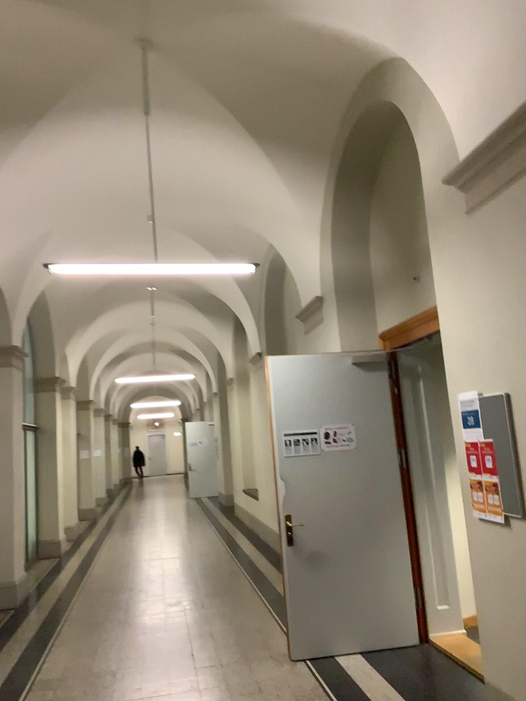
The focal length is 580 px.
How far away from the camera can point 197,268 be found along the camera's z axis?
14.2 feet

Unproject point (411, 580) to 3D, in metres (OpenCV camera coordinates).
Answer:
(1.18, 1.88, 4.62)

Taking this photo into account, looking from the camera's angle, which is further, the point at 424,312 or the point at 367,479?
the point at 367,479

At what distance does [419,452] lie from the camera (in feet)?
16.0

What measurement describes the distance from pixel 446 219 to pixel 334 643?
3259mm

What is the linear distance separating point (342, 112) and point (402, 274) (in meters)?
1.46

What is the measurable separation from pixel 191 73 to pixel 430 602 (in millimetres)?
4748

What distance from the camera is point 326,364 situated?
4.87m

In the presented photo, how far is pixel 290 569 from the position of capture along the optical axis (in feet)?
14.8

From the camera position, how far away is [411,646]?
439cm

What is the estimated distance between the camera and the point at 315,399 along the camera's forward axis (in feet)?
15.7

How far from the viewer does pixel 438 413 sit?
16.3ft

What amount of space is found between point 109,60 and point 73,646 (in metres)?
4.69

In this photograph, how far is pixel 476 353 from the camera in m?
3.05

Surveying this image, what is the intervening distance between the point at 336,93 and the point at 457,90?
1.86m

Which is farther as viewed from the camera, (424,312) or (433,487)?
(433,487)

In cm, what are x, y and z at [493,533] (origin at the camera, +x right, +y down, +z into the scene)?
(119, 99, 301)

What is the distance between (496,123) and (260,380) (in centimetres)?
275

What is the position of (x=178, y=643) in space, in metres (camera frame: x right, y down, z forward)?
(-0.67, 2.41, 4.66)

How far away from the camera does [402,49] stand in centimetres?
345
